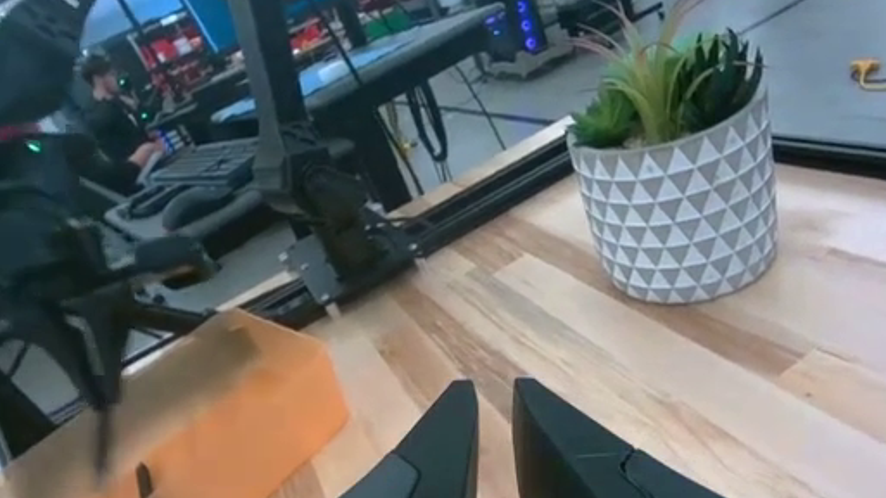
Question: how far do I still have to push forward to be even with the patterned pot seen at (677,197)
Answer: Around 26.6cm forward.

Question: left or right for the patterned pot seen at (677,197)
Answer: Confirmed: right.

